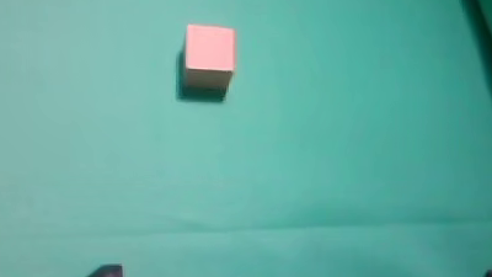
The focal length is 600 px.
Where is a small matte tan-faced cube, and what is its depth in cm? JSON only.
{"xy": [209, 62], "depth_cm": 37.6}
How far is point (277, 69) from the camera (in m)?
0.419
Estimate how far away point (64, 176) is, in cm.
35.7
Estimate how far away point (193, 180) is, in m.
0.376
